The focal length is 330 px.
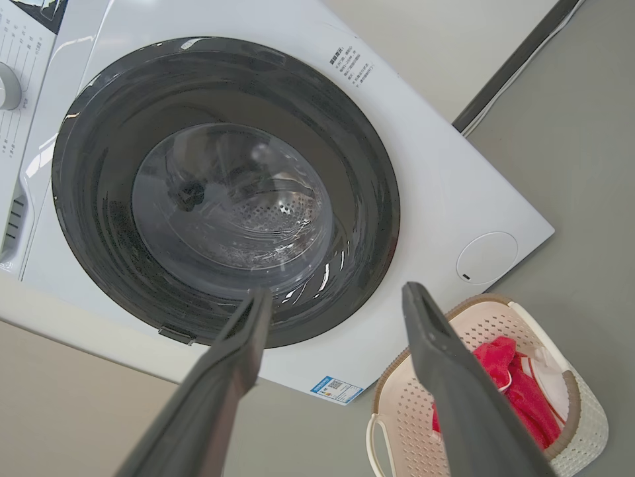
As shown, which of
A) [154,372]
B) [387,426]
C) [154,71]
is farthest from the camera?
[154,372]

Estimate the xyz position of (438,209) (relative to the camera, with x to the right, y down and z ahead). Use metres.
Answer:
(0.195, -0.047, 0.519)

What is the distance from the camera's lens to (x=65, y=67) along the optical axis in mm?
405

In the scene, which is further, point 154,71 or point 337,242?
point 337,242

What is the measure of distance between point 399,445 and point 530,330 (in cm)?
27.1

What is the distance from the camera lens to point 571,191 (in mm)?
569

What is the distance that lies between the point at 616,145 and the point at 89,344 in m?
1.660

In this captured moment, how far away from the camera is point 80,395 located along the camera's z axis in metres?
1.209

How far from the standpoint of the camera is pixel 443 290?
61.5 centimetres

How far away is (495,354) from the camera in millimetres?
467

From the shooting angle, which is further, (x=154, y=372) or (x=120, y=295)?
(x=154, y=372)

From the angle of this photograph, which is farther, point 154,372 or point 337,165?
point 154,372

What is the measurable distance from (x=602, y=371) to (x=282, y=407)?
0.902m

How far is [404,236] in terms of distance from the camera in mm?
544

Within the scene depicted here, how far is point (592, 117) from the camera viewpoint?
1.959 ft

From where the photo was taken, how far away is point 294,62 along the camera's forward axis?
0.385 meters

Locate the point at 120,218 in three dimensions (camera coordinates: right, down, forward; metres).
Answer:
(-0.308, -0.031, 0.521)

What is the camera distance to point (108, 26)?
38.1cm

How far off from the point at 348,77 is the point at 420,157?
0.152 metres

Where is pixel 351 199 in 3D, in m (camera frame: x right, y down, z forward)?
(0.052, -0.058, 0.489)

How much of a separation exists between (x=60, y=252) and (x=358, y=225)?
1.578ft

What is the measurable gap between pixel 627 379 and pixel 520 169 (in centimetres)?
45.6

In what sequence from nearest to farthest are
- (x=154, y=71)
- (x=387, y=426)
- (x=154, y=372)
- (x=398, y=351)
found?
(x=154, y=71) → (x=387, y=426) → (x=398, y=351) → (x=154, y=372)
